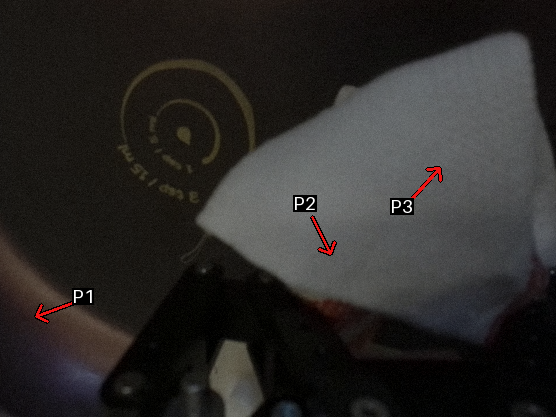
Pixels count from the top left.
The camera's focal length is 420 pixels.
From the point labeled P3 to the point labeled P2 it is 3.6 cm.
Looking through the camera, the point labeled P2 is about 11.9 cm away.
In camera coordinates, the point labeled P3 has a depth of 10.9 cm.
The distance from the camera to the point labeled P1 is 22.4 cm.
